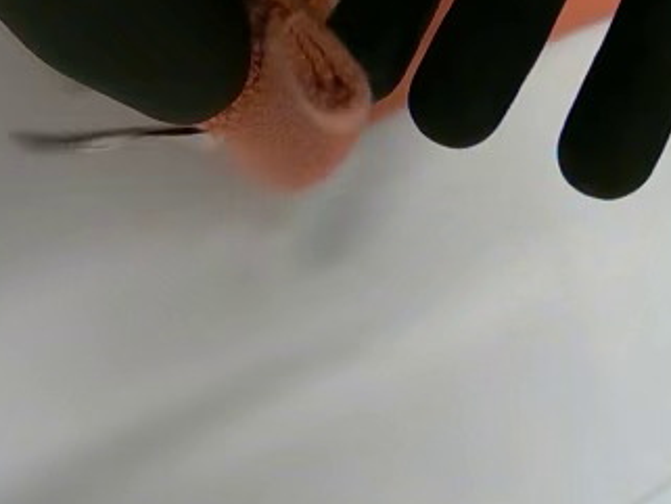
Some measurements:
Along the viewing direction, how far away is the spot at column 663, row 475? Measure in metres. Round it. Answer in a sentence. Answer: The depth is 0.30m.
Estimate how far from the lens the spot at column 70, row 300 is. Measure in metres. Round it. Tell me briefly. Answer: Approximately 0.22m.
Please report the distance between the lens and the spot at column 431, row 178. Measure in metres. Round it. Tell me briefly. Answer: 0.26m or so.
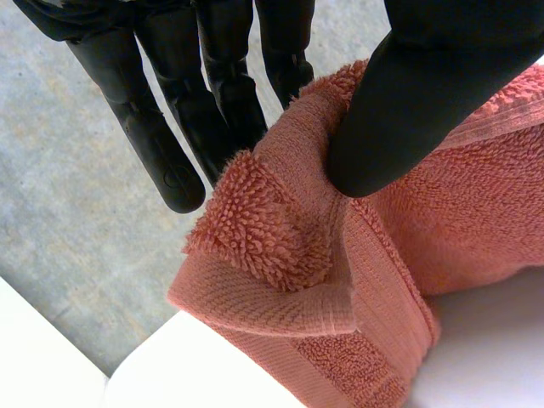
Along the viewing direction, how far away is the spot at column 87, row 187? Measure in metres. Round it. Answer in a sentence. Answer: The depth is 0.59m.
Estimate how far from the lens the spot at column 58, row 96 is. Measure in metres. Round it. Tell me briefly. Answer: Approximately 0.56m.
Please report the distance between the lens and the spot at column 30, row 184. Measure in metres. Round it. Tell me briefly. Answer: 0.56m or so.
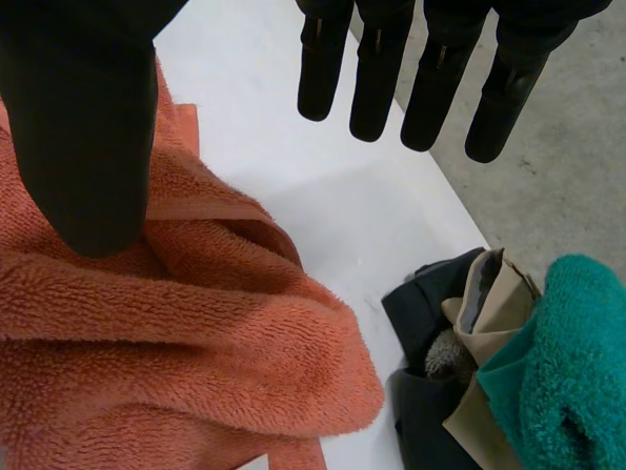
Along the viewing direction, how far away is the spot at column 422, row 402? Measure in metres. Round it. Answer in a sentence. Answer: The depth is 0.27m.
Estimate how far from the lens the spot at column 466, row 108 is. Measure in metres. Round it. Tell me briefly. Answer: Approximately 0.62m.
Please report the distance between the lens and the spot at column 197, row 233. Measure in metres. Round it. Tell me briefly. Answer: 0.19m or so.
